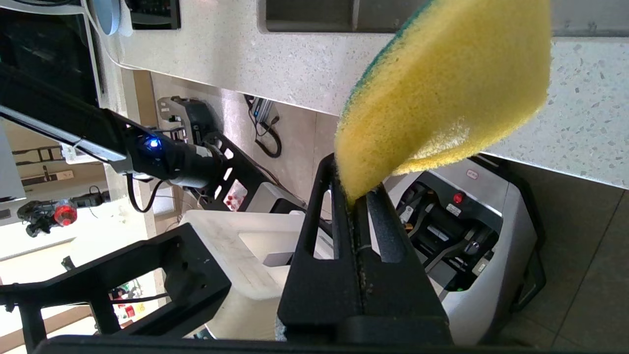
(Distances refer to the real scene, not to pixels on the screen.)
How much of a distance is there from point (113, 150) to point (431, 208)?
2.966 feet

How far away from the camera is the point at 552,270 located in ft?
3.31

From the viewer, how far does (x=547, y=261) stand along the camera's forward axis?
1.01 m

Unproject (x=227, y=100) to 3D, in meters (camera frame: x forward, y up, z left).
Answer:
(2.254, 0.544, 0.630)

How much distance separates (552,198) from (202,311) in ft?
3.60

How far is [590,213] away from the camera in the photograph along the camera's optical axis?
0.92m

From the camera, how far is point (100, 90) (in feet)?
4.11

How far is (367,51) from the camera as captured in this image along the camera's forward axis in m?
0.36

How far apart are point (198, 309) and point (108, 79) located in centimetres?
125.5

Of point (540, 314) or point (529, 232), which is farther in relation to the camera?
point (540, 314)

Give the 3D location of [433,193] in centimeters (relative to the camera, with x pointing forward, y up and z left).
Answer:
(103.0, -5.6, -38.4)

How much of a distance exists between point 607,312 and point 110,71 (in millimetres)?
1815

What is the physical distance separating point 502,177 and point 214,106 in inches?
81.07

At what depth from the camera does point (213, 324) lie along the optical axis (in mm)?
285

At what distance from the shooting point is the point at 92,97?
125.5 cm

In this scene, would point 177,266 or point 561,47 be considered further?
point 177,266

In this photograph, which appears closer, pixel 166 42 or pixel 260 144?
pixel 166 42

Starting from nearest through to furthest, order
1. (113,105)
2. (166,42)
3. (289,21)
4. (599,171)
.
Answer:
(599,171)
(289,21)
(166,42)
(113,105)

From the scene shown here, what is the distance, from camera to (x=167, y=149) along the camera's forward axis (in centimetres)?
57.1

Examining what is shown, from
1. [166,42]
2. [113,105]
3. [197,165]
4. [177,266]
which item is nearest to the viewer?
[177,266]

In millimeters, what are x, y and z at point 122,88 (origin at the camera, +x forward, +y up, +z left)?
(1117, 313, 684)

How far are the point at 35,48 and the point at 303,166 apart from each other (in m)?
1.22

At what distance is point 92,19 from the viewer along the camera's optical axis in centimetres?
111.1
